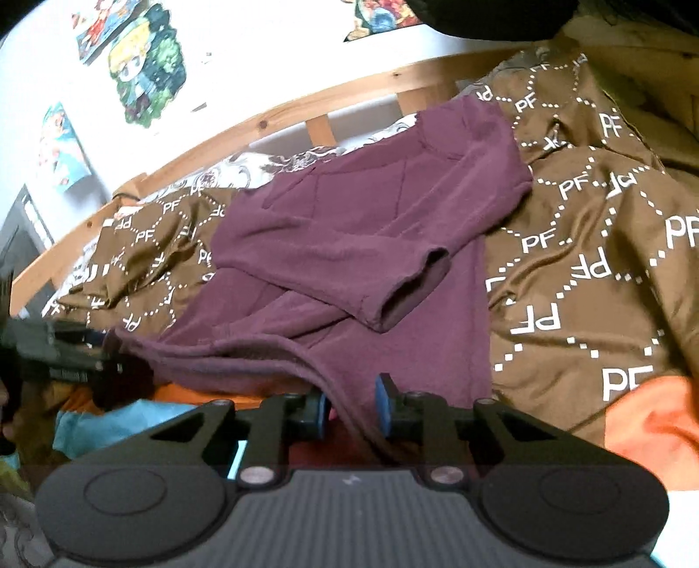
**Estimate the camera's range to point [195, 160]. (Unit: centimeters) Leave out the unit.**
64

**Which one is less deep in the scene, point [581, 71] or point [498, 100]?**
point [581, 71]

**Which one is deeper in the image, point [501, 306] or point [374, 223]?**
point [374, 223]

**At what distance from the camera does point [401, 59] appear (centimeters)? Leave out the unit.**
52

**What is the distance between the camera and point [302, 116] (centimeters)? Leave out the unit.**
57

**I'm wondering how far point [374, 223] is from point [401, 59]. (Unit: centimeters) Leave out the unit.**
45

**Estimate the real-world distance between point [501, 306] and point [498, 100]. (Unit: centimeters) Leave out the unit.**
32

